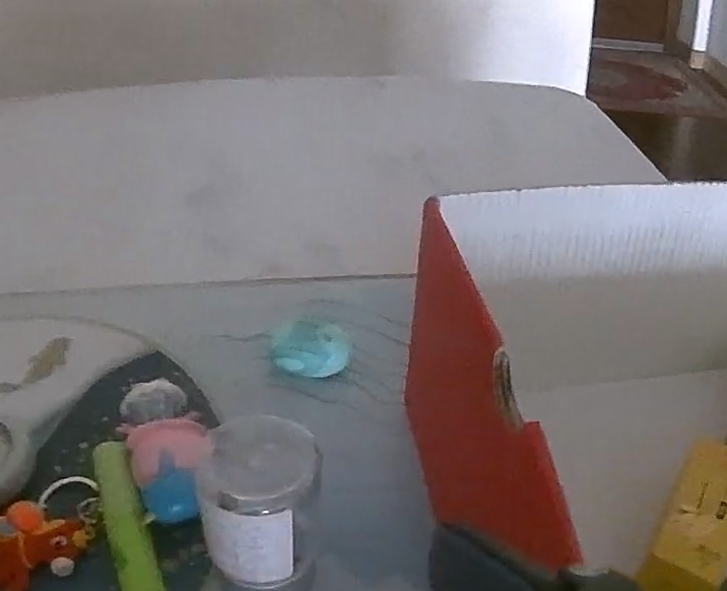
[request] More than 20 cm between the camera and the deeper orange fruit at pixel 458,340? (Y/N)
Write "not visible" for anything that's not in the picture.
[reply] not visible
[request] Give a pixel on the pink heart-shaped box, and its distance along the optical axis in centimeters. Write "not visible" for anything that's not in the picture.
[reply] not visible
